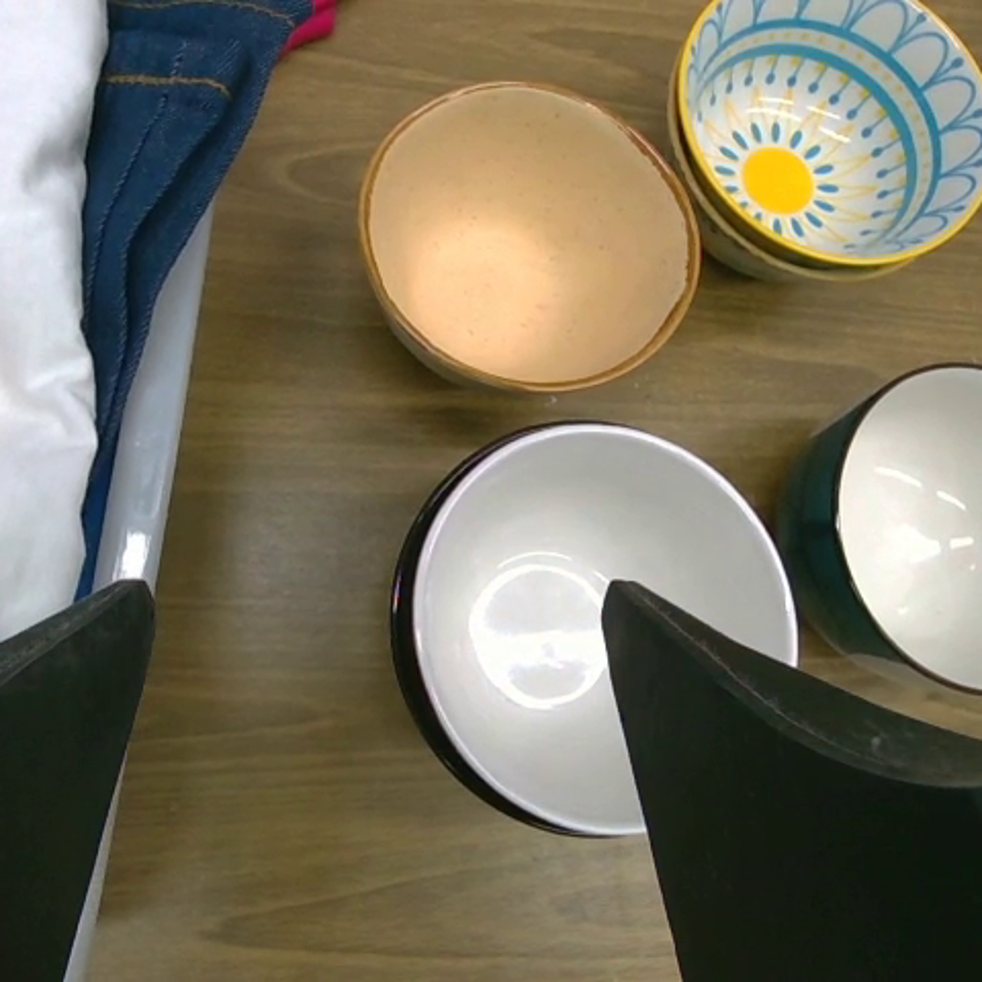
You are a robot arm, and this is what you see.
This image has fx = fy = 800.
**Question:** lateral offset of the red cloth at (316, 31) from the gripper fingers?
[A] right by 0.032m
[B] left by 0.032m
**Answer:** B

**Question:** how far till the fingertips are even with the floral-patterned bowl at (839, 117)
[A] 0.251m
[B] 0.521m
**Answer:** A

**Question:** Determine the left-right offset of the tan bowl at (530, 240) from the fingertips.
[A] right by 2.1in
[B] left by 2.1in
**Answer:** A

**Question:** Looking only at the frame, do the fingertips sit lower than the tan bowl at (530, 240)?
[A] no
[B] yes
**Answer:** B

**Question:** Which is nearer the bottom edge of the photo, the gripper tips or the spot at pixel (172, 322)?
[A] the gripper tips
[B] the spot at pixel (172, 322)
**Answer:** A

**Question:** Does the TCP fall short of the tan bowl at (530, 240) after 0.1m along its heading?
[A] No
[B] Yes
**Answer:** B

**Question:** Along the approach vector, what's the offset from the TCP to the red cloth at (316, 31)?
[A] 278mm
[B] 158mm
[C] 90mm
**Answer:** A

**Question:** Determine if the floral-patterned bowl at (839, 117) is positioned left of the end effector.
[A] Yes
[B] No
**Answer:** B

